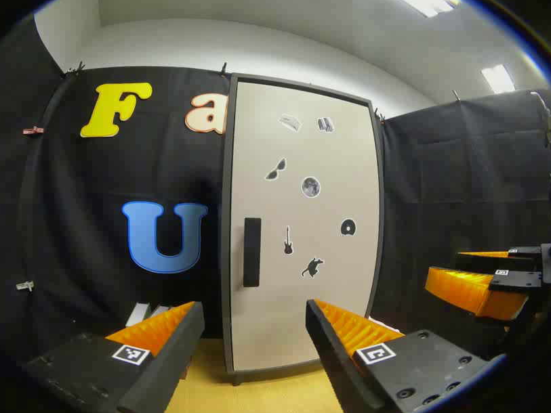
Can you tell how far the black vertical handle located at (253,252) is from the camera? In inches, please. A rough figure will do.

16

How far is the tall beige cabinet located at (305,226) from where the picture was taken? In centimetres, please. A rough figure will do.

45

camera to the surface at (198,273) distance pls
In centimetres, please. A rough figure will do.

78

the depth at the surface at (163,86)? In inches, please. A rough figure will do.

29

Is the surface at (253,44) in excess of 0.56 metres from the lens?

yes

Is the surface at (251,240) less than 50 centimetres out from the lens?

yes

